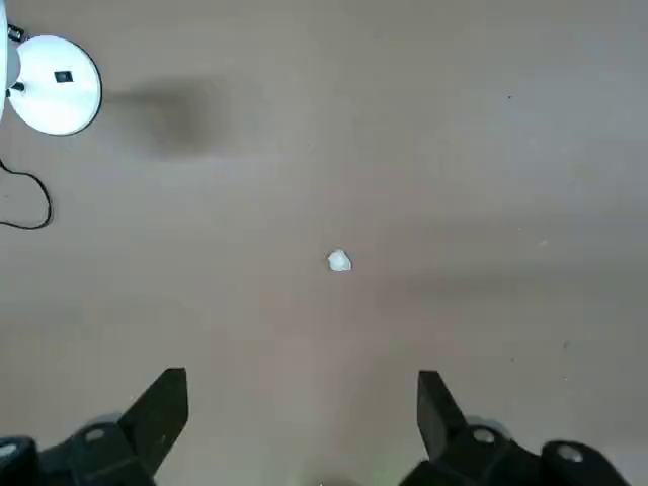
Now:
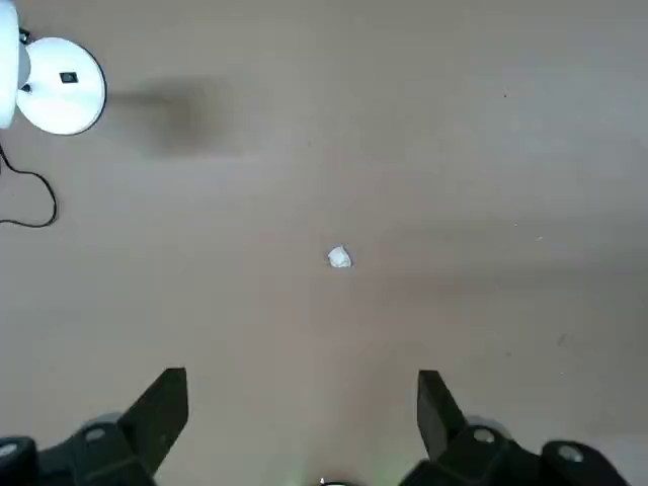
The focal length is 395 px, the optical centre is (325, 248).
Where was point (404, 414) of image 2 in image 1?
[404, 419]
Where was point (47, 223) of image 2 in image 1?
[41, 224]
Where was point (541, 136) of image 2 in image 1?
[543, 137]
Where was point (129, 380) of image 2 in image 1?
[124, 384]
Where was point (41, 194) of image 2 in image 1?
[35, 196]
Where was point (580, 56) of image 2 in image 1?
[584, 56]
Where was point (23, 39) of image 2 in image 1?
[17, 37]
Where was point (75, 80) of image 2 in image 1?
[70, 79]
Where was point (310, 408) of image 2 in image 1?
[308, 413]
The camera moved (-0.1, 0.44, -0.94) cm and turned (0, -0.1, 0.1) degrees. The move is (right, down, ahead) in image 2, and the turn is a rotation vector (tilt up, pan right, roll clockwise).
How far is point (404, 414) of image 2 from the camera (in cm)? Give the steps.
Same point in image 1: (404, 419)
Lens distortion: small
Without the rotation = (404, 419) rotated by (0, 0.1, -0.1) degrees = (405, 419)
Disparity in y = 419 - 414 = 5 px, too small to triangulate
Depth by eye ≈ 66.7 cm
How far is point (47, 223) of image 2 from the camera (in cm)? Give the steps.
Same point in image 1: (41, 224)
Lens distortion: small
Without the rotation = (41, 224) rotated by (0, 0.1, -0.1) degrees = (42, 225)
Disparity in x = 42 - 47 = -5 px, too small to triangulate
Depth by eye ≈ 63.5 cm
